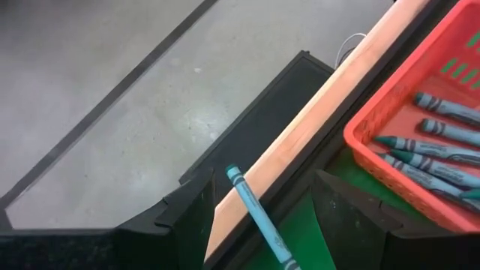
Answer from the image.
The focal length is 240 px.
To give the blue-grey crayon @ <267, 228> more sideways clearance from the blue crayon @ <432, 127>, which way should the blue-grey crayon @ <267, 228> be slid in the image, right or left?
Left.
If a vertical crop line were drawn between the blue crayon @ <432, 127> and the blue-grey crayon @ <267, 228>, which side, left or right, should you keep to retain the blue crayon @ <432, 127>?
Right.
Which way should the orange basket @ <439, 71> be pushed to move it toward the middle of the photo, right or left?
Left.
